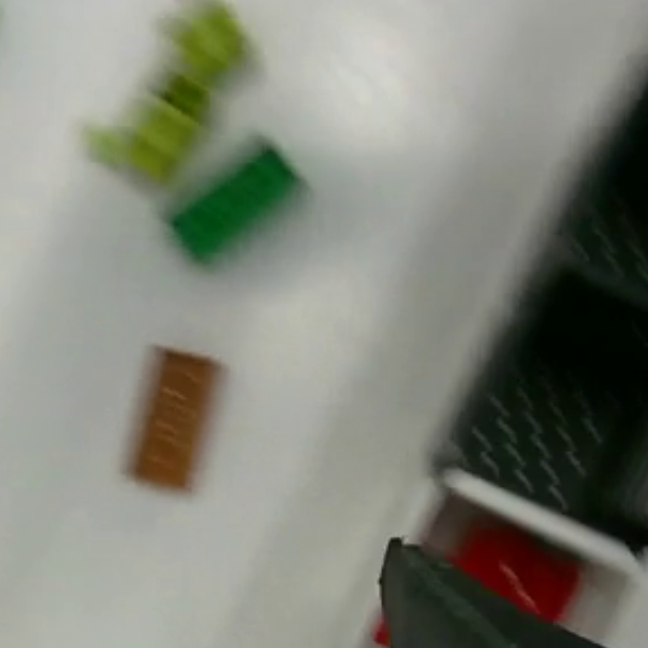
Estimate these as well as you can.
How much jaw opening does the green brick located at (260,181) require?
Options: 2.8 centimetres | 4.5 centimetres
2.8 centimetres
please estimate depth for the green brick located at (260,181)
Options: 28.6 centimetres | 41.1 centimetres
41.1 centimetres
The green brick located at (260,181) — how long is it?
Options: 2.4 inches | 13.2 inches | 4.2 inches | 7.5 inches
2.4 inches
